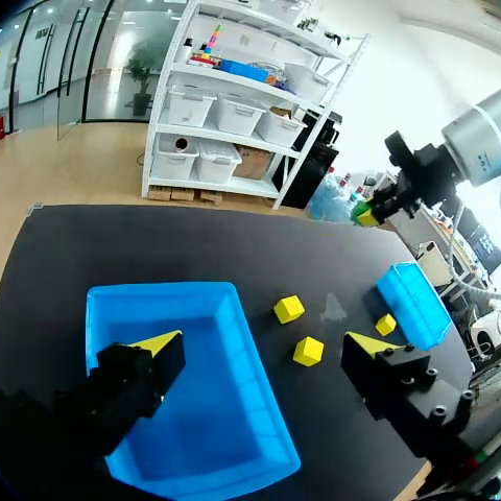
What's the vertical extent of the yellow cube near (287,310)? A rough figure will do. Its top is 1 inch up.
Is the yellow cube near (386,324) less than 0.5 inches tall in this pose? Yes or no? No
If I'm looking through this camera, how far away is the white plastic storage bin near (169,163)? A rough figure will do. Around 50 inches.
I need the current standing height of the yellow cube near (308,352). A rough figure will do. I'd say 1 inch.
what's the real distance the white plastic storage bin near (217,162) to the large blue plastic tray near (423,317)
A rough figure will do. They're about 56 inches apart.
